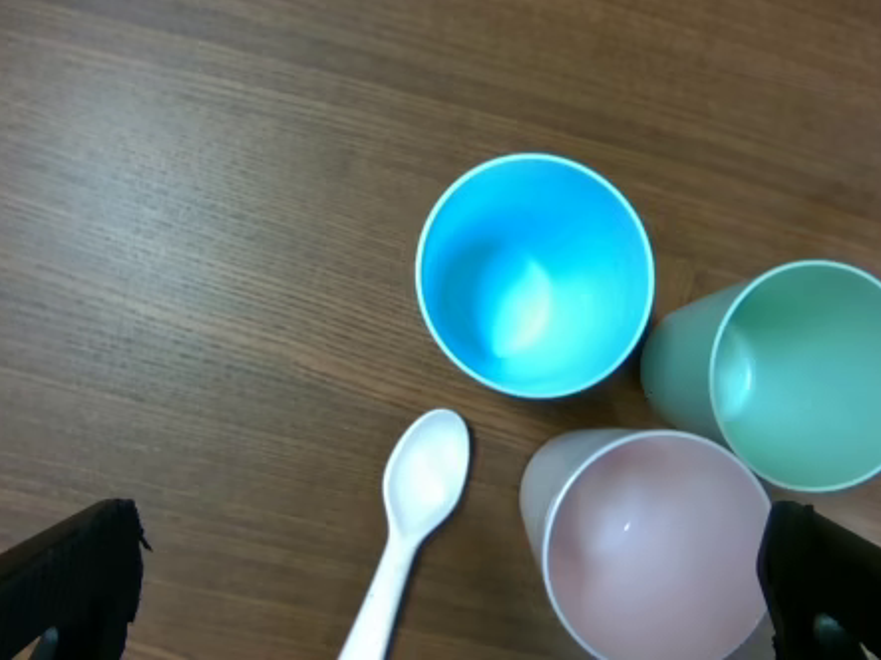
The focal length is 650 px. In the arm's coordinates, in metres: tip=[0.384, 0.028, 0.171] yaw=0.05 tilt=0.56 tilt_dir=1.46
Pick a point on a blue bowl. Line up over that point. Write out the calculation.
Blue bowl: pixel (535, 253)
Where the gripper would land: (409, 425)
Gap right in the picture ≈ 0.054 m
Gap up in the picture ≈ 0.073 m
Picture right, in the arm's axes = (cos(yaw), sin(yaw)) = (cos(0.05), sin(0.05)) = (0.999, 0.050)
Picture up, in the arm's axes = (-sin(yaw), cos(yaw)) = (-0.050, 0.999)
Move = gap right × picture right + gap up × picture up = 0.054 × (0.999, 0.050) + 0.073 × (-0.050, 0.999) = (0.050, 0.076) m
Goal = tip + move = (0.384, 0.028) + (0.050, 0.076) = (0.434, 0.104) m
Length of the move = √(0.050² + 0.076²) = 0.091 m
Lined up to begin with (within 0.02 m)? 0.091 ≥ 0.02, so no
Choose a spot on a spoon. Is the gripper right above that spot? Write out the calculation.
Spoon: pixel (424, 478)
Where the gripper would land: (409, 425)
Gap right in the picture ≈ 0.007 m
Gap up in the picture ≈ -0.021 m
Picture right, in the arm's axes = (cos(yaw), sin(yaw)) = (cos(0.05), sin(0.05)) = (0.999, 0.050)
Picture up, in the arm's axes = (-sin(yaw), cos(yaw)) = (-0.050, 0.999)
Move = gap right × picture right + gap up × picture up = 0.007 × (0.999, 0.050) + (-0.021) × (-0.050, 0.999) = (0.008, -0.021) m
Goal = tip + move = (0.384, 0.028) + (0.008, -0.021) = (0.392, 0.007) m
Length of the move = √(0.008² + (-0.021)²) = 0.022 m
Lined up (within 0.02 m)? 0.022 ≥ 0.02, so no
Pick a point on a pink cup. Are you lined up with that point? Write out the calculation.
Pink cup: pixel (645, 503)
Where the gripper would land: (409, 425)
Gap right in the picture ≈ 0.094 m
Gap up in the picture ≈ -0.029 m
Picture right, in the arm's axes = (cos(yaw), sin(yaw)) = (cos(0.05), sin(0.05)) = (0.999, 0.050)
Picture up, in the arm's axes = (-sin(yaw), cos(yaw)) = (-0.050, 0.999)
Move = gap right × picture right + gap up × picture up = 0.094 × (0.999, 0.050) + (-0.029) × (-0.050, 0.999) = (0.095, -0.024) m
Goal = tip + move = (0.384, 0.028) + (0.095, -0.024) = (0.479, 0.004) m
Length of the move = √(0.095² + (-0.024)²) = 0.098 m
Lined up (within 0.02 m)? 0.098 ≥ 0.02, so no
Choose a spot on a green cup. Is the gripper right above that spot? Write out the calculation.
Green cup: pixel (786, 360)
Where the gripper would land: (409, 425)
Gap right in the picture ≈ 0.160 m
Gap up in the picture ≈ 0.028 m
Picture right, in the arm's axes = (cos(yaw), sin(yaw)) = (cos(0.05), sin(0.05)) = (0.999, 0.050)
Picture up, in the arm's axes = (-sin(yaw), cos(yaw)) = (-0.050, 0.999)
Move = gap right × picture right + gap up × picture up = 0.160 × (0.999, 0.050) + 0.028 × (-0.050, 0.999) = (0.158, 0.036) m
Goal = tip + move = (0.384, 0.028) + (0.158, 0.036) = (0.542, 0.064) m
Length of the move = √(0.158² + 0.036²) = 0.162 m
Lined up (within 0.02 m)? 0.162 ≥ 0.02, so no
